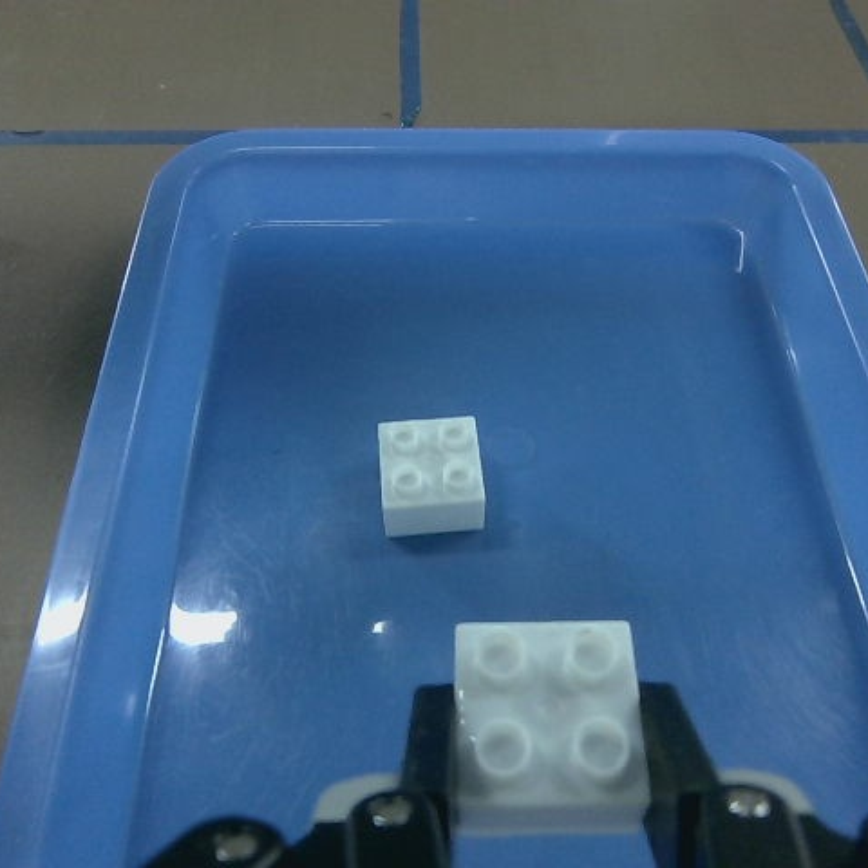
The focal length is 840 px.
Q1. For a two-finger grasp, how wide is the block at pixel (548, 740)?
Options: 0.3 centimeters | 1.4 centimeters | 0.7 centimeters | 3.0 centimeters
A1. 3.0 centimeters

Q2. What's the distance between the block at pixel (548, 740) and the blue tray at pixel (646, 306)?
Options: 4.9 centimeters | 10.5 centimeters | 47.8 centimeters | 22.4 centimeters
A2. 22.4 centimeters

Q3. nearer the camera? the blue tray or the block at pixel (548, 740)
Options: the block | the blue tray
A3. the block

